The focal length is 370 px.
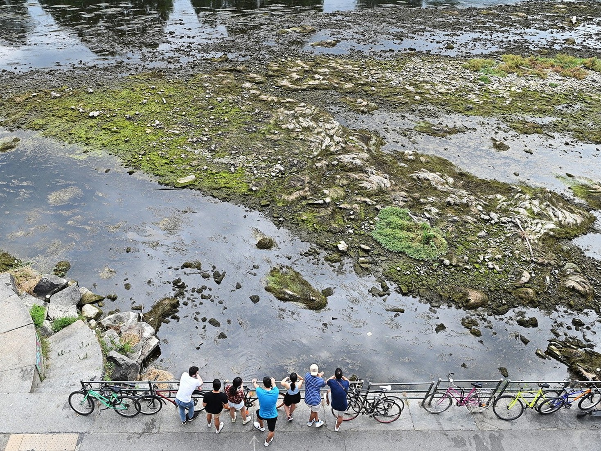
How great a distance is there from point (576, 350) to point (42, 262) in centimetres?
2452

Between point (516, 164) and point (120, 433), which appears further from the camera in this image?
point (516, 164)

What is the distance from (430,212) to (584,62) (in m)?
38.2

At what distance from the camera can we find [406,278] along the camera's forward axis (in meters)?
18.0

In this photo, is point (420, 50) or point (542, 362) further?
point (420, 50)

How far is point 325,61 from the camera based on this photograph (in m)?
42.4

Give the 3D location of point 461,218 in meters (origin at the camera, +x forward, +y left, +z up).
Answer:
(21.19, -9.17, 0.41)

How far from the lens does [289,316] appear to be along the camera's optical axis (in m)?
16.6

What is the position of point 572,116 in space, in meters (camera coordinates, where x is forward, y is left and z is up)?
(32.77, -24.02, 9.62)

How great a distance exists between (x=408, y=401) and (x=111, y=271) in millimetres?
14629

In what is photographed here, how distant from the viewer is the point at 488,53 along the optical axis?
4599 centimetres

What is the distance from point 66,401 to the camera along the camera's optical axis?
1087 centimetres

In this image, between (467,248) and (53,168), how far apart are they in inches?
1032

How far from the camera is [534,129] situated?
100ft

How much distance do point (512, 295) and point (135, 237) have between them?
19.2 metres

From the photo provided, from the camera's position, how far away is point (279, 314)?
16642 mm

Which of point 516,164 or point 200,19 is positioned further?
point 200,19

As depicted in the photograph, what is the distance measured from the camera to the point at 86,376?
40.0 ft

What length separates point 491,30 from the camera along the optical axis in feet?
184

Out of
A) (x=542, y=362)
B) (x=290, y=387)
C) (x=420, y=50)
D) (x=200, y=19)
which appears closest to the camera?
(x=290, y=387)

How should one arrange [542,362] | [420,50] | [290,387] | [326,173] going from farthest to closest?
[420,50] → [326,173] → [542,362] → [290,387]

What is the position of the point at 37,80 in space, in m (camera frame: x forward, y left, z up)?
(36.04, 25.52, 14.01)

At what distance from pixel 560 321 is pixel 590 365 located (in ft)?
7.40
